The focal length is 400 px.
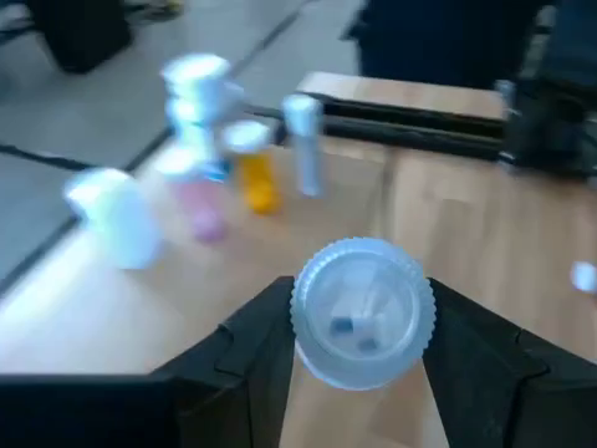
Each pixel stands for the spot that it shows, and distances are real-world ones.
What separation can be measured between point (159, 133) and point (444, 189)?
6.800 feet

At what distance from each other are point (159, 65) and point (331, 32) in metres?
1.262

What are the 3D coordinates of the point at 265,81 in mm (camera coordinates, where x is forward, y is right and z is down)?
(2568, -203, -899)

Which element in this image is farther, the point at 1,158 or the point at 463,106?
the point at 1,158

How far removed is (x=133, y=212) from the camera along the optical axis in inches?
9.90

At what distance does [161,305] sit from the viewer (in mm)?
248

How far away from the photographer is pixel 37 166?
221.0 centimetres

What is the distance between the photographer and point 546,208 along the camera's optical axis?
45.7 centimetres

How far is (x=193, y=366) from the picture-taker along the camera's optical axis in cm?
6.1

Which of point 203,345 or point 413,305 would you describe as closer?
point 203,345

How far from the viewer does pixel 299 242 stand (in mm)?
266

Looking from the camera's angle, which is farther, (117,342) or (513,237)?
(513,237)

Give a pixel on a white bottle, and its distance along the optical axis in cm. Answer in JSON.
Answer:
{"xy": [360, 310], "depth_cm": 9.2}

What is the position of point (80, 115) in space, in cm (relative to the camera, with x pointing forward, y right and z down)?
(254.7, -132.8, -66.5)

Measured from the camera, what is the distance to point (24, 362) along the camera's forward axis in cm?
23.3

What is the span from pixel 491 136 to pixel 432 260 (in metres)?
0.240

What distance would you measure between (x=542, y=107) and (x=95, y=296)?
513 mm

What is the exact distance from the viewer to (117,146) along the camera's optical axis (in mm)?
2247
